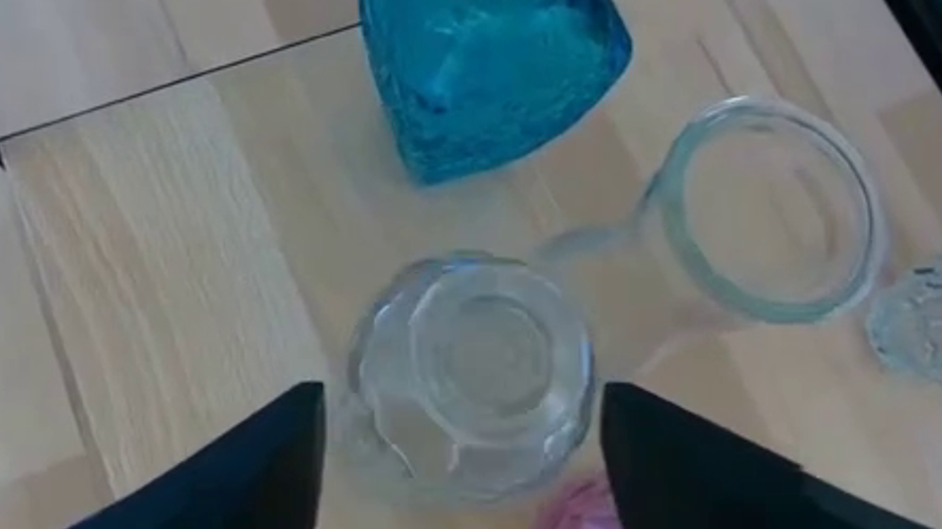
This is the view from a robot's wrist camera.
To grasp the teal vase at (488, 28), the jaws have to slide right.
Along the gripper's pointing direction, the teal vase at (488, 28) lies ahead of the fingertips by 103 millimetres.
In image space, the end effector points at the teal vase at (488, 28) after moving up.
